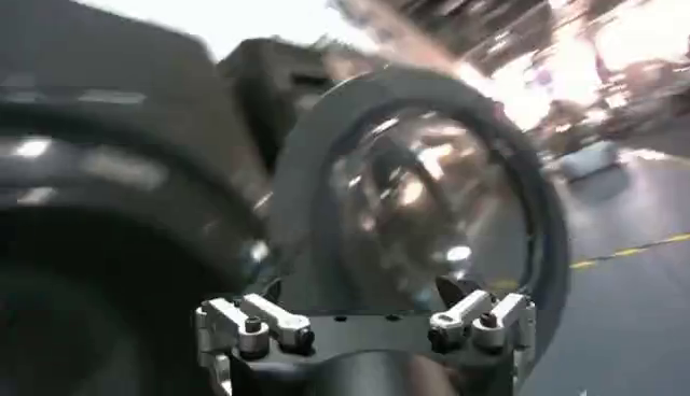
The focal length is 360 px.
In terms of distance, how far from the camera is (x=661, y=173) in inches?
102.35

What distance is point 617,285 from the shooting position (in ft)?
4.226

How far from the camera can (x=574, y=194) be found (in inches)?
131.63

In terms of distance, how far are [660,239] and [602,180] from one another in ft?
7.468

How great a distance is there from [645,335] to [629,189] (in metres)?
2.089

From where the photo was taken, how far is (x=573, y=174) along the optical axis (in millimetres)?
3951

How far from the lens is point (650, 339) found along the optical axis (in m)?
0.930

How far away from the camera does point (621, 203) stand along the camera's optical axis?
7.497ft

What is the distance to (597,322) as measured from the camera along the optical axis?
111.5 centimetres

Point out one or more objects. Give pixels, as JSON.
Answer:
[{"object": "door", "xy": [431, 198]}]

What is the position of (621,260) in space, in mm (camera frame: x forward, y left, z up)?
(1470, -1148, -244)

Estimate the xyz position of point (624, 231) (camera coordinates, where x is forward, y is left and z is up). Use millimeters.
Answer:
(1789, -1413, -149)

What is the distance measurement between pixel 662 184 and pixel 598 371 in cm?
206.9

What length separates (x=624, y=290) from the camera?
1232 mm
